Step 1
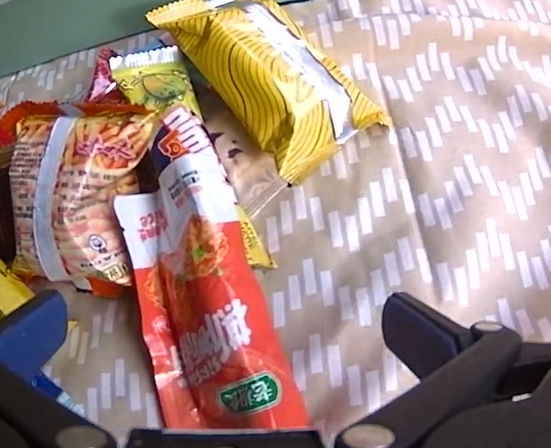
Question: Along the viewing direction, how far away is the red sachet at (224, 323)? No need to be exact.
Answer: Roughly 18 cm from the viewpoint.

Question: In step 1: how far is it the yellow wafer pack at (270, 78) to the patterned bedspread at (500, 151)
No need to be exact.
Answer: Roughly 12 cm.

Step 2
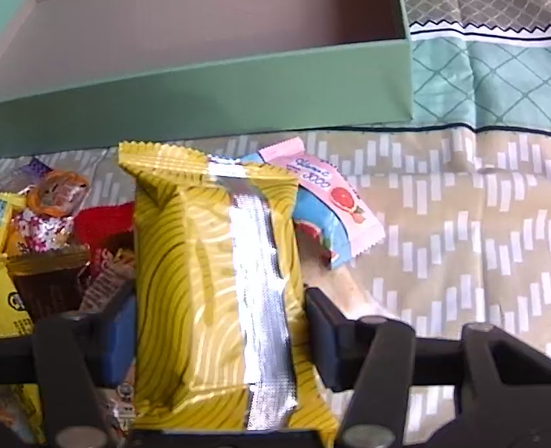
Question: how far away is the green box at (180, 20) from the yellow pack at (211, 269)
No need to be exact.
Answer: Approximately 32 cm.

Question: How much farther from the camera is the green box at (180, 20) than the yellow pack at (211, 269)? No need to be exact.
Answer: I'd say 26 cm.

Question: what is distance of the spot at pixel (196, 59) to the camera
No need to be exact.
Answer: The depth is 34 cm.

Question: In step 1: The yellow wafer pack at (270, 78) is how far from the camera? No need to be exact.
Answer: Somewhere near 21 cm.

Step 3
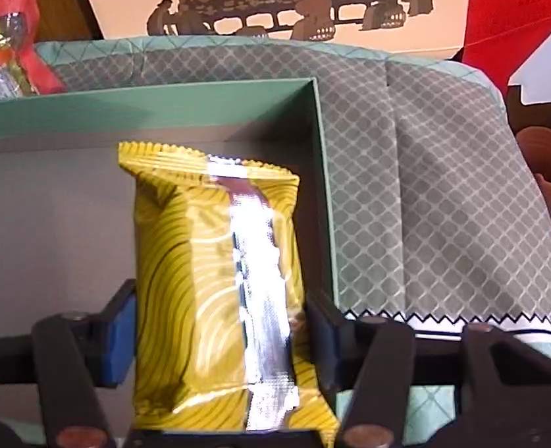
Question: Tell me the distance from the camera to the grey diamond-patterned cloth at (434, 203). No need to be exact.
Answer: About 32 cm from the camera.

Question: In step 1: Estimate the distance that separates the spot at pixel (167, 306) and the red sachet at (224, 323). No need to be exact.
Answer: Close to 3 cm.

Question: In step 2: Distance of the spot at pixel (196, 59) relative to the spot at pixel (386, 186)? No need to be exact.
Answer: 18 cm

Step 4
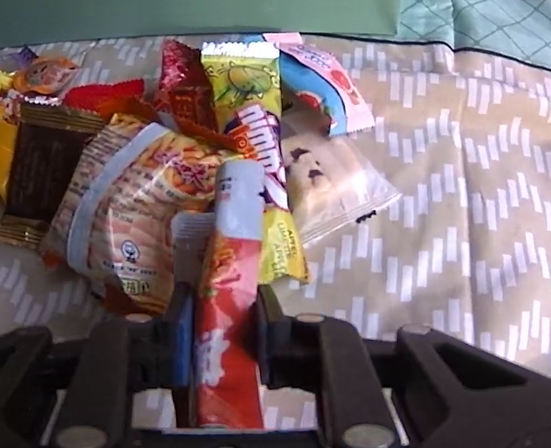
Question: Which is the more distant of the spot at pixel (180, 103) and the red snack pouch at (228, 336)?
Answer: I think the spot at pixel (180, 103).

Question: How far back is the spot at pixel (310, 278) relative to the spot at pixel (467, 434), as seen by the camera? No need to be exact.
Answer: by 16 cm

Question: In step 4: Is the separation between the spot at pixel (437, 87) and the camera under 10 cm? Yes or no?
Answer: no

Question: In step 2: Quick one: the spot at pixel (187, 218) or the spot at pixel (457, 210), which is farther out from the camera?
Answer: That's the spot at pixel (457, 210).

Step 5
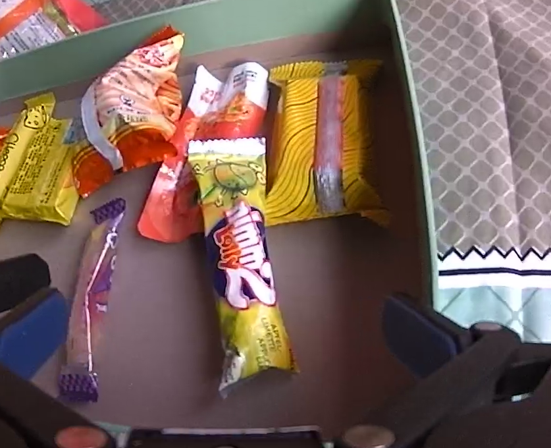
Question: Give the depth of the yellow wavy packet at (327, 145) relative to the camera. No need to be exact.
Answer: Maybe 24 cm.

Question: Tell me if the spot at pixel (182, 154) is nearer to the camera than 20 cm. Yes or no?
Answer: no

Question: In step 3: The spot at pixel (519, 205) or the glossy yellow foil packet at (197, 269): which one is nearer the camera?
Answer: The glossy yellow foil packet at (197, 269), I think.

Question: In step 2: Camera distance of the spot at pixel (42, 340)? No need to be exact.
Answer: That's 8 cm.

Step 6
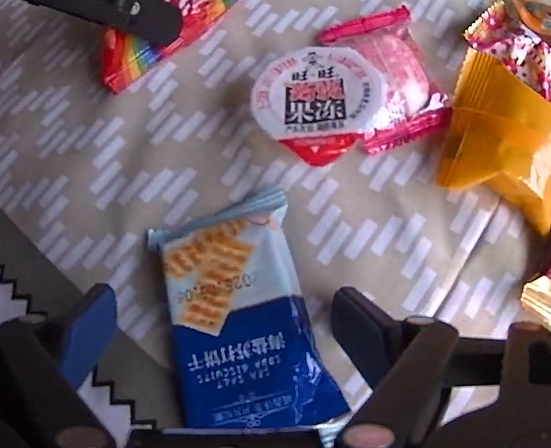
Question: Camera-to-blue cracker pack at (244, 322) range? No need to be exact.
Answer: Looks like 16 cm.

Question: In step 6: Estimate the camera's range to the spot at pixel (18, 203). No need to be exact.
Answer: It's 20 cm away.

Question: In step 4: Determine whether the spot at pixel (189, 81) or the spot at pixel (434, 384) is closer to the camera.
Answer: The closer one is the spot at pixel (434, 384).

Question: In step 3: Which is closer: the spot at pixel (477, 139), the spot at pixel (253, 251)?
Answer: Looks like the spot at pixel (253, 251).

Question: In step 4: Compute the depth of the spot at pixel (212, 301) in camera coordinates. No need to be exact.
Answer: Looks like 12 cm.

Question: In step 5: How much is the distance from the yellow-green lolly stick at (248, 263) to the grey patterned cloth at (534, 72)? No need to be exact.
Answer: I'd say 20 cm.

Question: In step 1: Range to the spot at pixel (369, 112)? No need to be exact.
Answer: Its depth is about 22 cm.

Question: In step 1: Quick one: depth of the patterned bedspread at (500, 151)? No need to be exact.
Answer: 22 cm.

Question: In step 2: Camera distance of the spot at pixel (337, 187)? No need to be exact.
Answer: The spot at pixel (337, 187) sits about 23 cm away.

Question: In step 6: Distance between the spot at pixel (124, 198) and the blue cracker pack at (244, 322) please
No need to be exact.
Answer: Around 7 cm.

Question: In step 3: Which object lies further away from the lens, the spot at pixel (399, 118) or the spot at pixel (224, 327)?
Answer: The spot at pixel (399, 118) is the more distant one.

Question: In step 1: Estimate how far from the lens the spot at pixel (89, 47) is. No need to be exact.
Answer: The spot at pixel (89, 47) sits about 29 cm away.

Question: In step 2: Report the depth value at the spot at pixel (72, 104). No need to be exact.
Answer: The depth is 28 cm.

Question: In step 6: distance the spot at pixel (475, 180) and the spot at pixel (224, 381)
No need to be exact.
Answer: Best guess: 11 cm.

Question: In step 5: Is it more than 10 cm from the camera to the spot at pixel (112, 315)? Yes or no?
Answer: yes

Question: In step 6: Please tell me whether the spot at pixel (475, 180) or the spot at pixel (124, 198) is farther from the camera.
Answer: The spot at pixel (124, 198), it's more distant.

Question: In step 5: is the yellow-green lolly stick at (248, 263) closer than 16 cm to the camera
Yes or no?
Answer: no

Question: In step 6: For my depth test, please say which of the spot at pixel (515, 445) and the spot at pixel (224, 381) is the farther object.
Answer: I think the spot at pixel (224, 381).

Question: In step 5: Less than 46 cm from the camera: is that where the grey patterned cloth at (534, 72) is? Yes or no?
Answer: yes

